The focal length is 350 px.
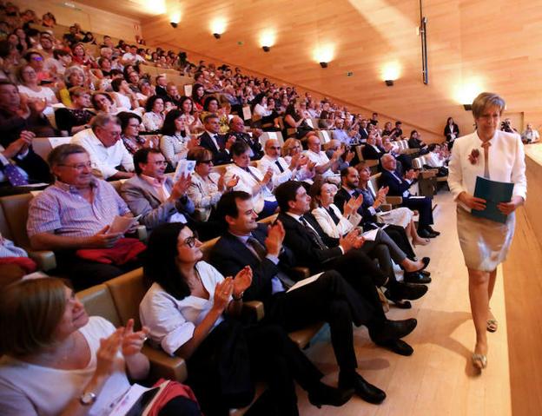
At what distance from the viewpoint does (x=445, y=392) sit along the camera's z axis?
142 cm

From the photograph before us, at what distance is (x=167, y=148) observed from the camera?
9.86ft

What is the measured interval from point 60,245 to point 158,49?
833 centimetres

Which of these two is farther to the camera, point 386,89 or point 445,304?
point 386,89

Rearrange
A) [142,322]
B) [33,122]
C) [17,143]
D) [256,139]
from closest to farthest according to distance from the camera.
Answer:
[142,322], [17,143], [33,122], [256,139]

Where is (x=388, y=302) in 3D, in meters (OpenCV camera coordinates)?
(0.72, 0.58, 2.16)

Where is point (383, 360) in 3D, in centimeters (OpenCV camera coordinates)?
(52, 71, 164)

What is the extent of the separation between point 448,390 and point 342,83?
8.54 m

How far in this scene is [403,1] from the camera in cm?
773

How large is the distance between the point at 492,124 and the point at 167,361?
1.54 meters

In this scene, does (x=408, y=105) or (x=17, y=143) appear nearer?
(x=17, y=143)

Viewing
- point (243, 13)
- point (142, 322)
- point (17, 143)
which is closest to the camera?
point (142, 322)

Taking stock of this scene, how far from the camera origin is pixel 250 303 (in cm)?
137

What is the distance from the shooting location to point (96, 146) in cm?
233

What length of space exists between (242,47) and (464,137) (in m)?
9.68

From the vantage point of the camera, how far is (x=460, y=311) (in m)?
2.01

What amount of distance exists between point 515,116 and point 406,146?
2502 millimetres

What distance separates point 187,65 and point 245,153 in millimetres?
6925

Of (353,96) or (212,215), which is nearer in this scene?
(212,215)

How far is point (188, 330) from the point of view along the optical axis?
1.16 metres

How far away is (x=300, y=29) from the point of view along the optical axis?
9.14 m

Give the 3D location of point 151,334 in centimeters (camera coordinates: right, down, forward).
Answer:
(-39, 41, 115)

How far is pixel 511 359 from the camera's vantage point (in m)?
1.54
